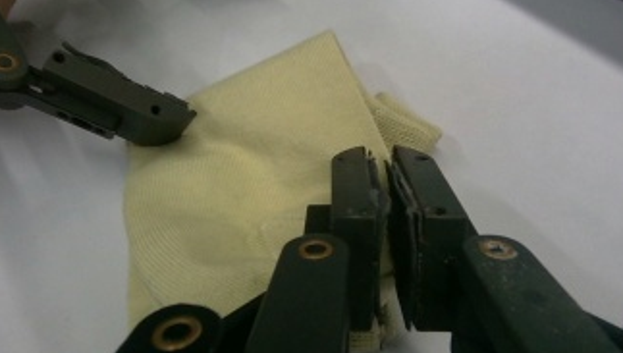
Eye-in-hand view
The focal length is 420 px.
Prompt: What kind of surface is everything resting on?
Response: A plain white surface

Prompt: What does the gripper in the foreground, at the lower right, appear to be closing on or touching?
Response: It appears to be at the edge of the pale yellow fabric, though it's hard to tell whether it's gripping it.

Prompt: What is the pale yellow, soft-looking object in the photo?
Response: A folded piece of fabric

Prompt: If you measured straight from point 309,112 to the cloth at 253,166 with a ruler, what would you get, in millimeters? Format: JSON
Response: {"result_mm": 20}

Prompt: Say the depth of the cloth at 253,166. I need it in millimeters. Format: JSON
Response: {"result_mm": 112}

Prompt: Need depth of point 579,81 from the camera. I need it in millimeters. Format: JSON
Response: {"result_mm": 137}

